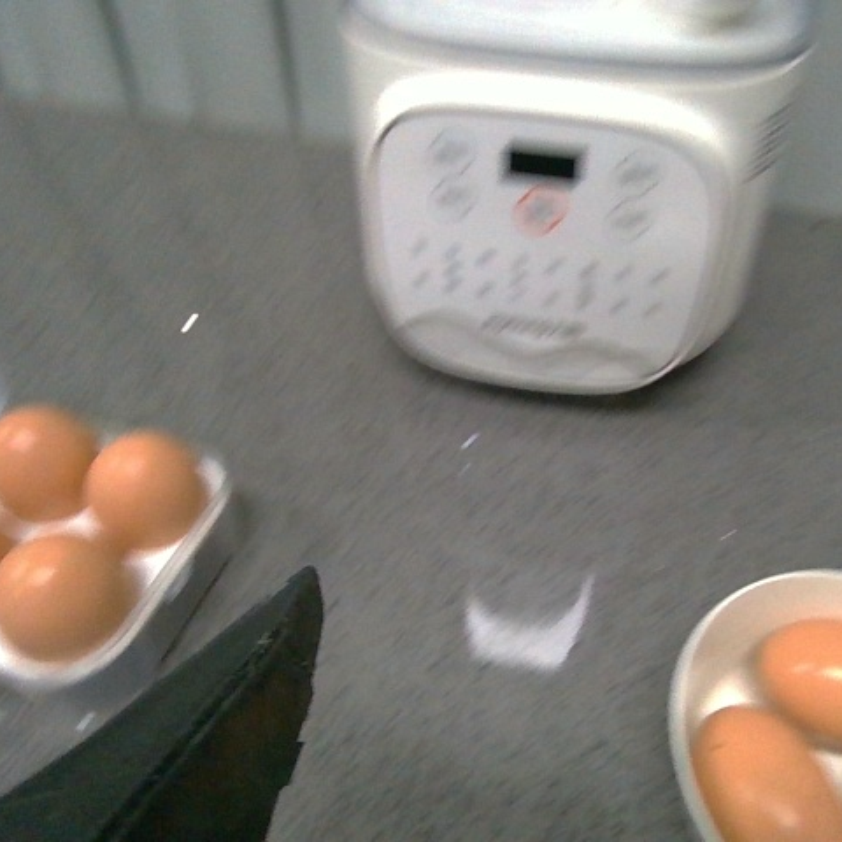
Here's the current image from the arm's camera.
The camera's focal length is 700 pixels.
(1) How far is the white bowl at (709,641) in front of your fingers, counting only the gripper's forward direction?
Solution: 8.9 centimeters.
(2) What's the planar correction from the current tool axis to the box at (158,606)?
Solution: Left: 14.2 centimeters, down: 11.2 centimeters.
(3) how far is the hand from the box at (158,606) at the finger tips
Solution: 21.2 centimeters.
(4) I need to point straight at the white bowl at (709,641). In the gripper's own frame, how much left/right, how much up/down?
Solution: Right: 5.3 centimeters, down: 10.6 centimeters.
